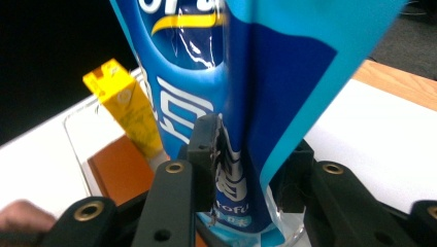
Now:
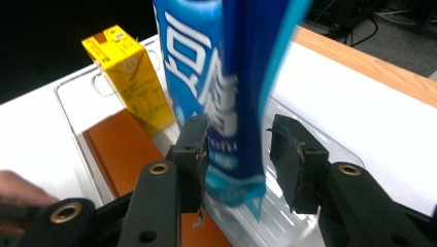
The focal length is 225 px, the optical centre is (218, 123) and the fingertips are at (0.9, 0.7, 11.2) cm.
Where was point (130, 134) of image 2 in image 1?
[129, 158]
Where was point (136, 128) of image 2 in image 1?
[135, 152]
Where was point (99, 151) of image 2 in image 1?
[101, 177]
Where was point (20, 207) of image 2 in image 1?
[32, 233]
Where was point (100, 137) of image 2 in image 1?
[102, 163]
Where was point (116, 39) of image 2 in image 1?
[112, 73]
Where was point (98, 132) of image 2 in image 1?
[101, 158]
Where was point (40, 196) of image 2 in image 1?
[49, 221]
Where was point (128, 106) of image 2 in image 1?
[127, 132]
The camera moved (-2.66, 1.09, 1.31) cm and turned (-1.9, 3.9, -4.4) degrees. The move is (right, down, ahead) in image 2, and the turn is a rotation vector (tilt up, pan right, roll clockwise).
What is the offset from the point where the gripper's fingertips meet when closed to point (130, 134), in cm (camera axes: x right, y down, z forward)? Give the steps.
Match in image 1: (129, 158)
Lens distortion: small
Corrected for the turn = (129, 158) rotated by (1.9, -3.9, 4.4) degrees = (109, 144)
Disparity in x = 109 - 130 = -21 px
Pixels from centre = 109 - 218 = -109 px
Depth = (focal length · move right - pixels from centre · move ahead) / disparity = (225 · (-2.66) - (-109) · 1.31) / (-21) = (-598.5 - (-142.79)) / (-21) = -455.71 / (-21) = 21.7 cm
Right of the camera = (x - centre x) · depth / focal length = (130 - 218) · 21.7 / 225 = -8.5 cm
Down from the camera = (y - centre y) · depth / focal length = (134 - 123) · 21.7 / 225 = 1.1 cm
Offset = (right, down, depth) - fingertips = (-8.5, 1.1, 21.7) - (0.9, 0.7, 11.2) = (-9.4, 0.4, 10.5) cm
If I closed now, would that point be between the fingertips? no
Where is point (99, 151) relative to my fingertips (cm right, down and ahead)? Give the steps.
Match in image 1: (101, 177)
Lens distortion: small
Corrected for the turn = (101, 177) rotated by (1.9, -3.9, 4.4) degrees = (78, 161)
Disparity in x = 78 - 99 = -21 px
Pixels from centre = 78 - 218 = -140 px
Depth = (focal length · move right - pixels from centre · move ahead) / disparity = (225 · (-2.66) - (-140) · 1.31) / (-21) = (-598.5 - (-183.4)) / (-21) = -415.1 / (-21) = 19.8 cm
Right of the camera = (x - centre x) · depth / focal length = (99 - 218) · 19.8 / 225 = -10.5 cm
Down from the camera = (y - centre y) · depth / focal length = (151 - 123) · 19.8 / 225 = 2.5 cm
Offset = (right, down, depth) - fingertips = (-10.5, 2.5, 19.8) - (0.9, 0.7, 11.2) = (-11.4, 1.8, 8.6) cm
If I closed now, would that point be between the fingertips? no
